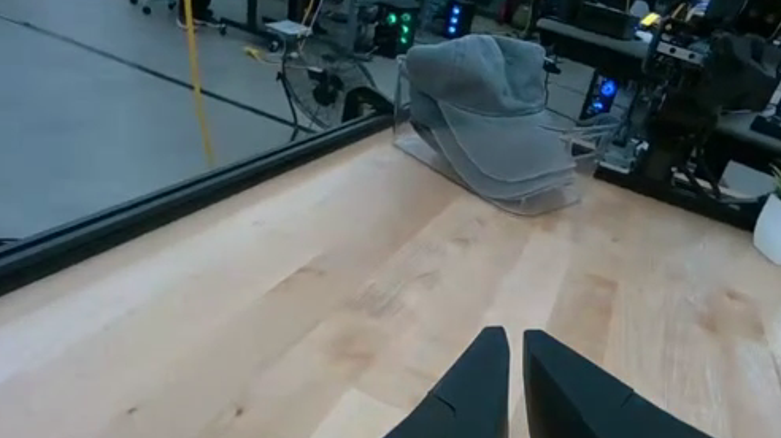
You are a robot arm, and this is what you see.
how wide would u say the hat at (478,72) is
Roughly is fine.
roughly 14 centimetres

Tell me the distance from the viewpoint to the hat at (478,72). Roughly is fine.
56 centimetres, roughly.

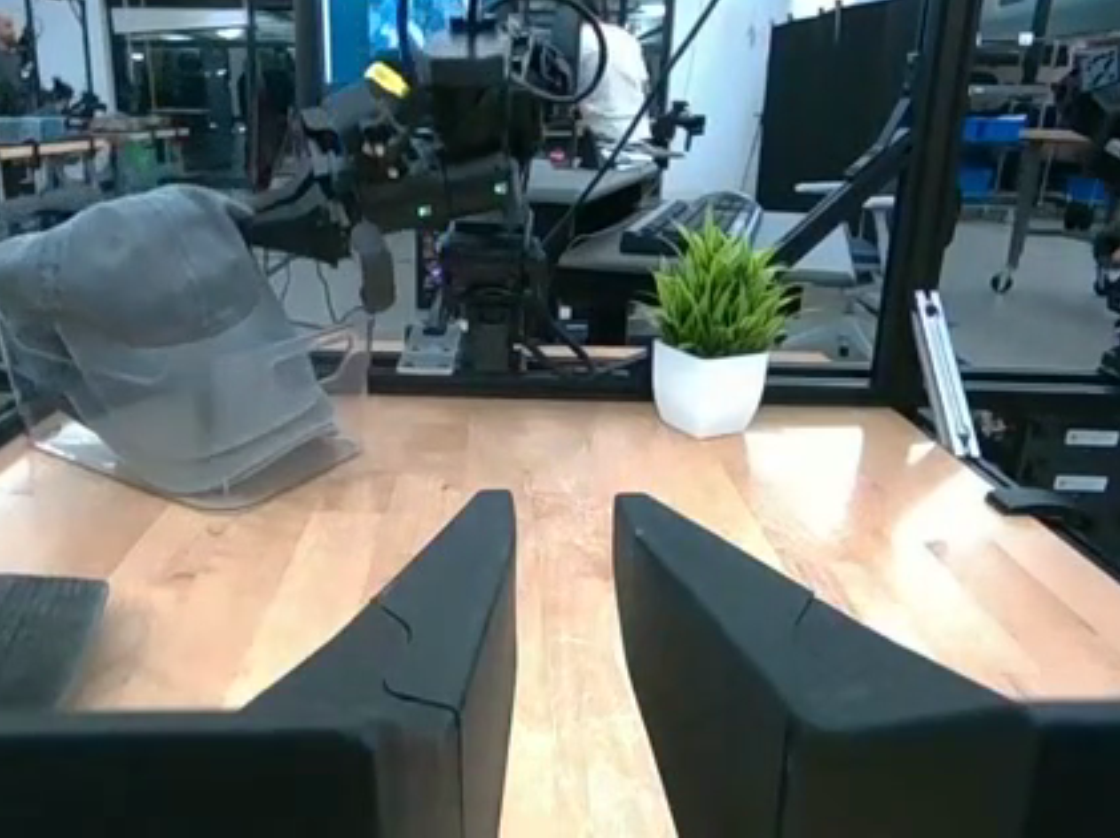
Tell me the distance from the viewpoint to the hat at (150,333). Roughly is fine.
57 centimetres, roughly.

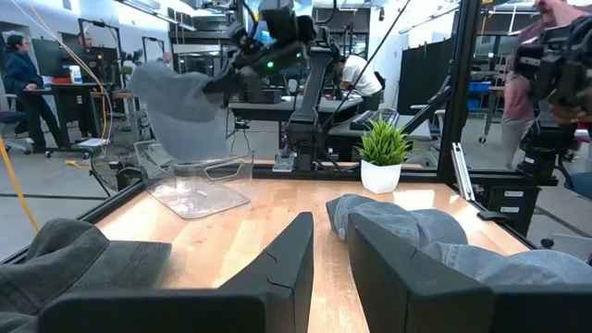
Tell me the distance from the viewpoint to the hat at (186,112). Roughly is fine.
56 centimetres, roughly.

